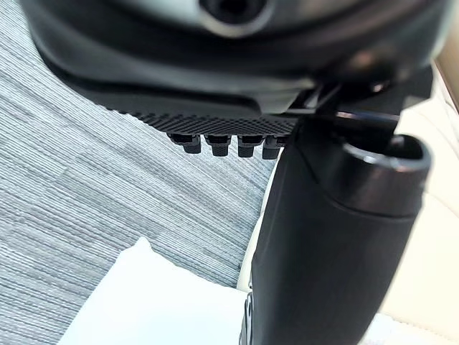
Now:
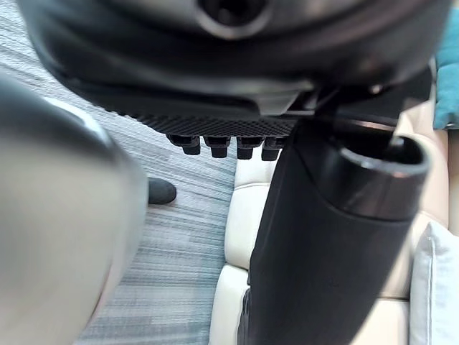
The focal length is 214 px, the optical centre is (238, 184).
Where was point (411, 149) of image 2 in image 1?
on the gripper
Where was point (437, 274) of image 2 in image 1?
out of view
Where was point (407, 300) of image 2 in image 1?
out of view
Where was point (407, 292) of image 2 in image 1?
out of view
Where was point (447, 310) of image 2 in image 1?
out of view
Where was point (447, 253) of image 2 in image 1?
out of view
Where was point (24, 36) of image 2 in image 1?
[3, 47]
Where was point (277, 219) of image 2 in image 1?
on the gripper
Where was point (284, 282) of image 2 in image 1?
on the gripper
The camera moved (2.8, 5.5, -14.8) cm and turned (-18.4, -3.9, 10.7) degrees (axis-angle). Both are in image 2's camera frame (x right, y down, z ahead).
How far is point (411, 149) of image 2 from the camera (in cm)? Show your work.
In image 1: it moves with the camera, so can't triangulate
Depth ~ 5.1 cm
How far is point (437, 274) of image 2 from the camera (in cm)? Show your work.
In image 1: out of view, so can't triangulate
Depth ~ 42.6 cm
